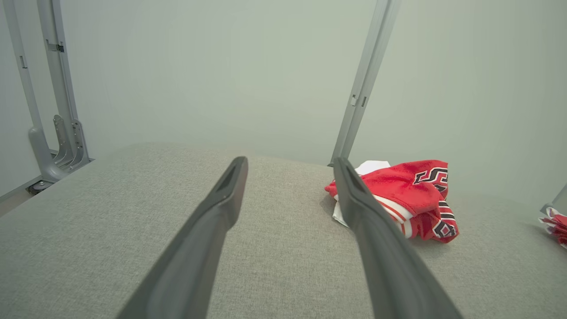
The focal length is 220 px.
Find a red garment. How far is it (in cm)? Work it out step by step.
Position in the image: (408, 186)
Edges: (402, 163), (414, 236)
Size in pixels = sqrt((414 - 402)**2 + (236 - 163)**2) = 74 px
True size ~ 11.0 cm
Depth = focal length * true size / size in pixels = 220 * 11.0 / 74 = 32.7 cm
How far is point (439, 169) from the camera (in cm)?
31.5
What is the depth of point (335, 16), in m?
0.64
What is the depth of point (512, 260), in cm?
31.7
